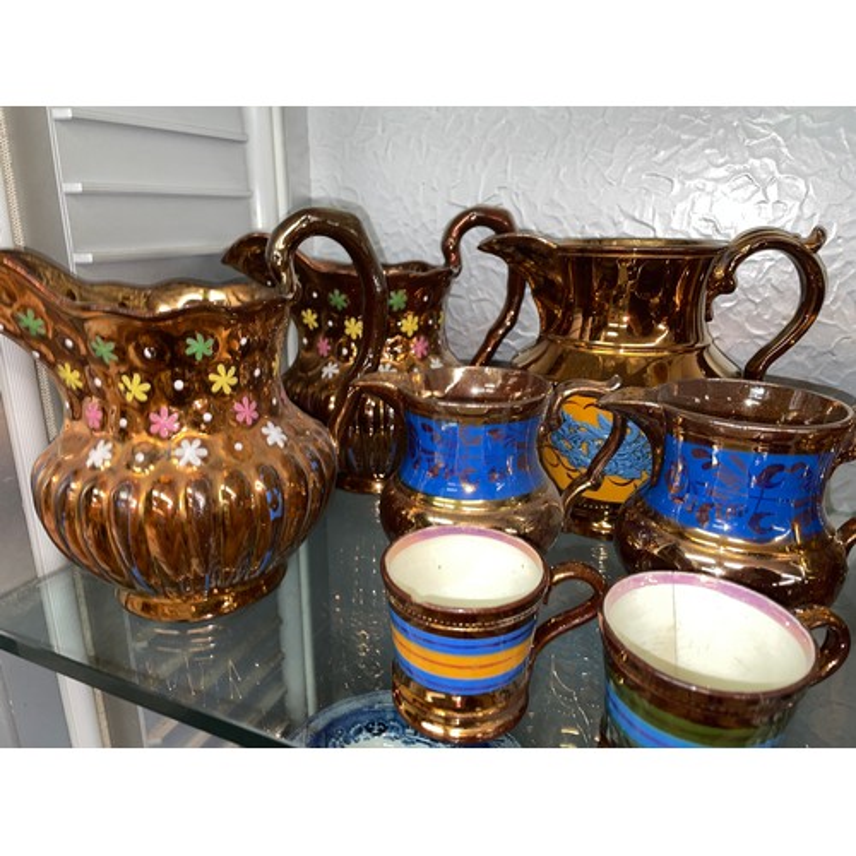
larger of pair the mug rim at column 726, row 589 and the copper lustre jug at column 637, row 331:
The copper lustre jug
the jug foot at column 201, row 601 size along longest axis:
2.8 in
the striped mug at column 471, row 627 width:
3.4 in
depth reading for the mug rim at column 726, row 589:
16.4 in
